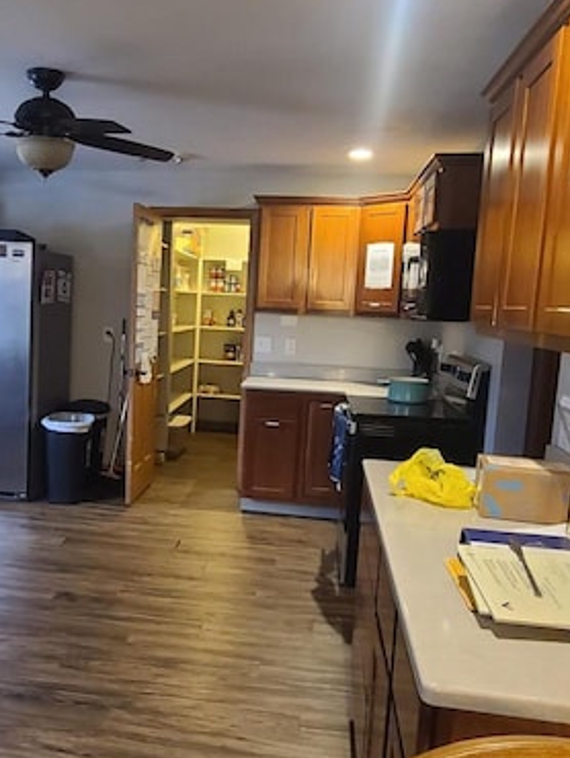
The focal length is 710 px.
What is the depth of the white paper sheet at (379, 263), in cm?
491.0
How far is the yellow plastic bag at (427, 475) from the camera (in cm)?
212.1
